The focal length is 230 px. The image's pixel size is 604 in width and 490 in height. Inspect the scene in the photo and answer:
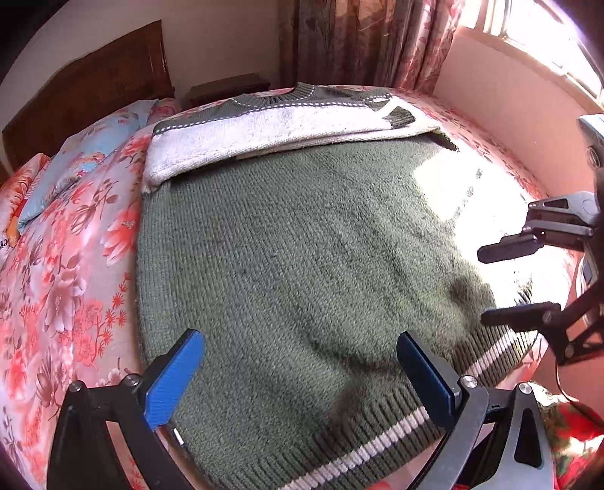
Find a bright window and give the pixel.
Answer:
[547,38]

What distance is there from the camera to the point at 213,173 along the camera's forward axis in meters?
0.204

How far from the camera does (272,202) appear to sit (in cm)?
18.1

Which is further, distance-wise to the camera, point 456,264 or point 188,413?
point 456,264

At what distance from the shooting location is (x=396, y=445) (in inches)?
3.83

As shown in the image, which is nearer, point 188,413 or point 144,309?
point 188,413

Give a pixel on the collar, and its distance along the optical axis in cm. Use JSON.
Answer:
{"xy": [302, 90], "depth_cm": 33.8}

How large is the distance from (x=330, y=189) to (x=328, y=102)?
19.7cm

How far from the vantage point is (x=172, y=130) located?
24.2 cm

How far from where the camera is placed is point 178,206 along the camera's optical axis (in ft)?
0.584

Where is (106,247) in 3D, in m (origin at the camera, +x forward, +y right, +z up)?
(0.175, -0.197, 0.016)

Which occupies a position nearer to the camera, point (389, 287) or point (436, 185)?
point (389, 287)

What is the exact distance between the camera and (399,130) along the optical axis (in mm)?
261

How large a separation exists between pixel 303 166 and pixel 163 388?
0.691ft

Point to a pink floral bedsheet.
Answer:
(76, 282)

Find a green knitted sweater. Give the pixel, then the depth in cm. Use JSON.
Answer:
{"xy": [294, 241], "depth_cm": 16.4}

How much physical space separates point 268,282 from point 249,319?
0.028 m

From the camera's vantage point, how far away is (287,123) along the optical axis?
24.3cm

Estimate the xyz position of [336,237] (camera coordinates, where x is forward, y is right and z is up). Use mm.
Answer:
(165, 26, 18)

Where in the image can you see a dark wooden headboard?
[94, 86]

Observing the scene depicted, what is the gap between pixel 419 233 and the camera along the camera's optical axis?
17.0 centimetres

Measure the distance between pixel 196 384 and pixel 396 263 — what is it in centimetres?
15.1
